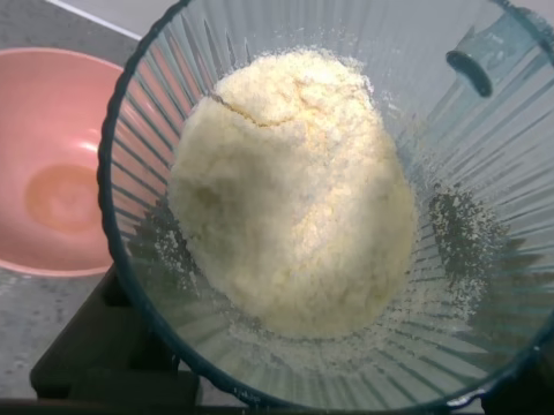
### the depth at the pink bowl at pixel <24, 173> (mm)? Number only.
253

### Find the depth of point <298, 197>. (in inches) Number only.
4.2

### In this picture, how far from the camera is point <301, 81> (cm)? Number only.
11.1

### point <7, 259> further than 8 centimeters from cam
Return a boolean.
true

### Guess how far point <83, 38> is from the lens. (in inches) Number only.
13.3

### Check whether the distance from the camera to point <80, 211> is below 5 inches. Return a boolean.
false

